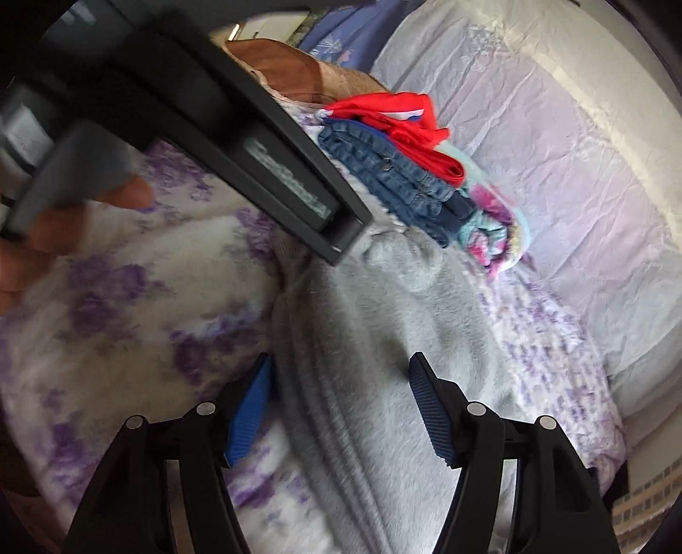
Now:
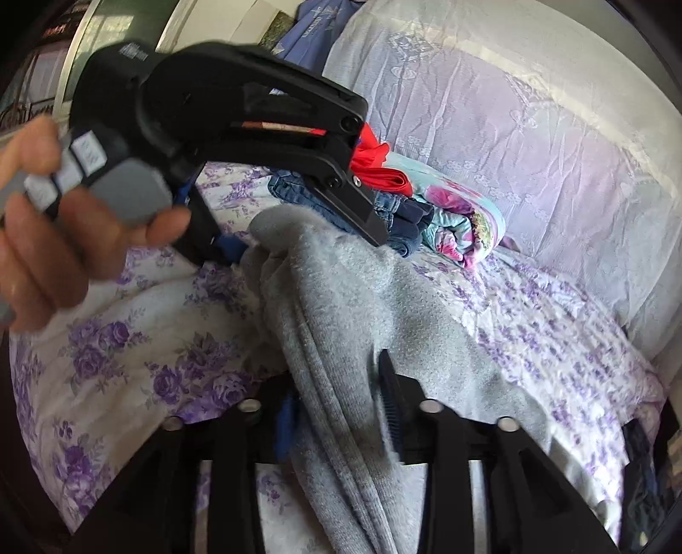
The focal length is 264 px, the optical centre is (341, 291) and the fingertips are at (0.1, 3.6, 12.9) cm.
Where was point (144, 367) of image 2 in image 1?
[164, 332]
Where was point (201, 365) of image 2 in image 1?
[233, 338]
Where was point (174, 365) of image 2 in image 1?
[201, 334]
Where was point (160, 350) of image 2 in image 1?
[186, 311]
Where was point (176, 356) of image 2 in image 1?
[204, 322]
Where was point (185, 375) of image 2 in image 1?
[213, 347]
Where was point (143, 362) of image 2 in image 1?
[163, 324]
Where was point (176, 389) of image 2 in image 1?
[201, 364]
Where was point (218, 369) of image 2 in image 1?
[252, 345]
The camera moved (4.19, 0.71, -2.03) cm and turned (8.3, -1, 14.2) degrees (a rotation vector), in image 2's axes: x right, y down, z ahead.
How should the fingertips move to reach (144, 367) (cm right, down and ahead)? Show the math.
In image 1: (164, 332)
Lens distortion: too large to triangulate
Depth ≈ 11.2 cm
Right of the camera ≈ -10.9 cm
Down from the camera ≈ 4.2 cm
From the fingertips = (right, down, depth) - fingertips = (-10.9, 4.2, 11.2) - (0.1, 3.6, 12.9) = (-11.0, 0.6, -1.7) cm
Would the fingertips close on that exact spot? no
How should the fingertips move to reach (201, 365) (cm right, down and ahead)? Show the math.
In image 1: (233, 338)
Lens distortion: too large to triangulate
Depth ≈ 13.1 cm
Right of the camera ≈ -8.0 cm
Down from the camera ≈ 4.3 cm
From the fingertips = (right, down, depth) - fingertips = (-8.0, 4.3, 13.1) - (0.1, 3.6, 12.9) = (-8.1, 0.7, 0.2) cm
Would the fingertips close on that exact spot? no
